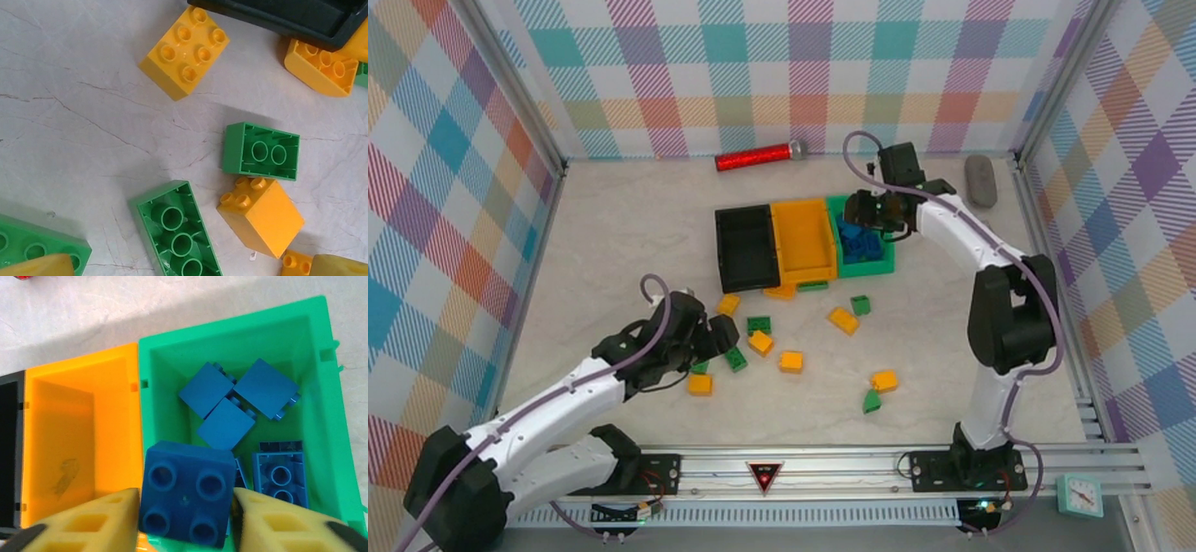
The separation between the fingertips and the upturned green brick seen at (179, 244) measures 7.4 centimetres.
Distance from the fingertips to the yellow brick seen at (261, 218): 9.0 centimetres.
